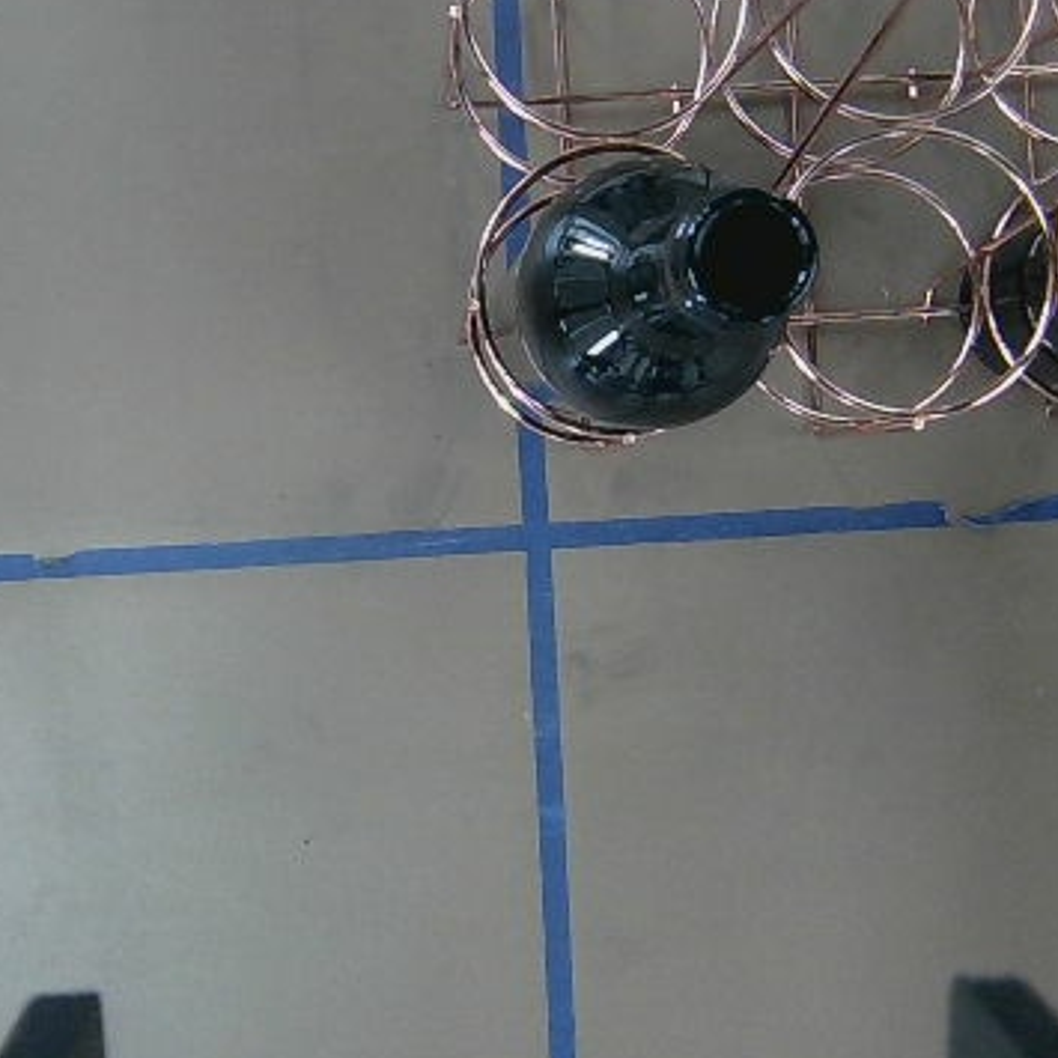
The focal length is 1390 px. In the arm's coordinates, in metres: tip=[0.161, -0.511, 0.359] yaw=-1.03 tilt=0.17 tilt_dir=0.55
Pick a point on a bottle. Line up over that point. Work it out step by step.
Bottle: pixel (630, 296)
Spot straight below the gripper: (454, 721)
Gap right in the picture ≈ 0.041 m
Gap up in the picture ≈ 0.119 m
Picture right, in the arm's axes = (cos(yaw), sin(yaw)) = (cos(-1.03), sin(-1.03)) = (0.515, -0.857)
Picture up, in the arm's axes = (-sin(yaw), cos(yaw)) = (0.857, 0.515)
Move = gap right * picture right + gap up * picture up = 0.041 * (0.515, -0.857) + 0.119 * (0.857, 0.515) = (0.123, 0.026) m
New position = tip + move = (0.161, -0.511) + (0.123, 0.026) = (0.284, -0.485) m
Length of the move = sqrt(0.123^2 + 0.026^2) = 0.126 m
Already lined up (within 0.02 m)? 0.126 >= 0.02, so no
